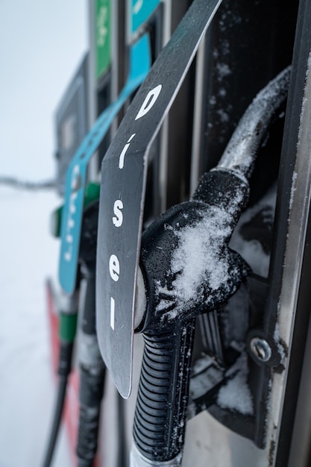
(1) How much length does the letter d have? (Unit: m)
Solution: Roughly 0.034 meters.
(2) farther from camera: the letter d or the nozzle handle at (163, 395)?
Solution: The nozzle handle.
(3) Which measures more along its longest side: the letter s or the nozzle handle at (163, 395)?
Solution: The nozzle handle, at its longest.
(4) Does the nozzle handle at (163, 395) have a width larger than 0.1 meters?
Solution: No.
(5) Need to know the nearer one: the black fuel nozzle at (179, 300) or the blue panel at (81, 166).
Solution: The black fuel nozzle is closest.
